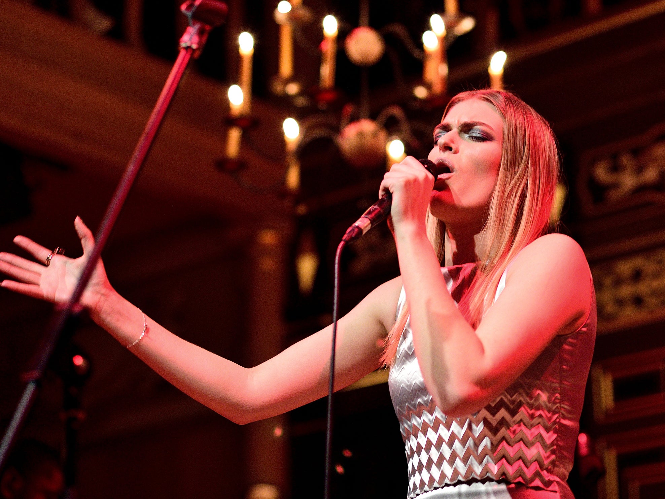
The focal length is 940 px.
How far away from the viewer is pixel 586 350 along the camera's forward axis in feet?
5.42

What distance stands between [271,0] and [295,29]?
1.91m

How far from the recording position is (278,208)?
647cm

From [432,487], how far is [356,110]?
4.80 meters

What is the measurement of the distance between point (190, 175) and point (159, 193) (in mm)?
235

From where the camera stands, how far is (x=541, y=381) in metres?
1.58

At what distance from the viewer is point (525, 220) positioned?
1.70 m

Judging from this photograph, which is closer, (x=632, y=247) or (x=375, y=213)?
(x=375, y=213)

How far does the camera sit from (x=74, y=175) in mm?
6525

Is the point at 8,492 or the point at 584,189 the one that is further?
the point at 584,189

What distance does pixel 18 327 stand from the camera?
7.72 metres

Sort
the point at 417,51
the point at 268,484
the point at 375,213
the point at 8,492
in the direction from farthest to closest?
1. the point at 268,484
2. the point at 417,51
3. the point at 8,492
4. the point at 375,213

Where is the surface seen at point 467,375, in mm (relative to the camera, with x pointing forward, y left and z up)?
(1387, -199, -186)

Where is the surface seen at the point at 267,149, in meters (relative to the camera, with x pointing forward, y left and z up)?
(6.42, 0.44, 0.68)

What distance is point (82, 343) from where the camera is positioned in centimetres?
734

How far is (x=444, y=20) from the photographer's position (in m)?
3.74

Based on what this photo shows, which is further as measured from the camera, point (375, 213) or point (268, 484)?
point (268, 484)

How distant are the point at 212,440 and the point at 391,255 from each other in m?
1.96

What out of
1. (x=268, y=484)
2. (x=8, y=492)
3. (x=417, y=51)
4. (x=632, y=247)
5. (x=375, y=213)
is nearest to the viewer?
(x=375, y=213)

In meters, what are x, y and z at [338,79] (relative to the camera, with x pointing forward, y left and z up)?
(6.35, -0.04, 1.15)

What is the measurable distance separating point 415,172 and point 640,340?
3.56 metres

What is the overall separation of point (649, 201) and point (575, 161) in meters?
0.53

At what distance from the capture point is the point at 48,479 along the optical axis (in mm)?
3074
